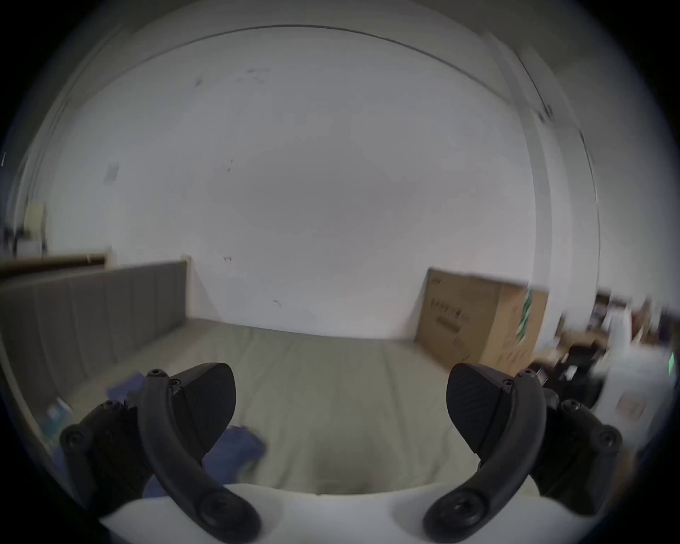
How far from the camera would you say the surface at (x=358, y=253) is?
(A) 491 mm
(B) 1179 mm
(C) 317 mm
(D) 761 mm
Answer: B
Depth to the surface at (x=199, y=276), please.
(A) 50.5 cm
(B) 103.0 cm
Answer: B
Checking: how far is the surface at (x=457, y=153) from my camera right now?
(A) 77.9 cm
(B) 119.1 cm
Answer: B
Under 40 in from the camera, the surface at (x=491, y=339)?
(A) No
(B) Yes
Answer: B
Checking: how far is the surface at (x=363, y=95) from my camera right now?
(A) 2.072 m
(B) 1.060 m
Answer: B
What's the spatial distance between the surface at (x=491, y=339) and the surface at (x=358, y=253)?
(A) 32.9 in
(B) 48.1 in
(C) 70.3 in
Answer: A
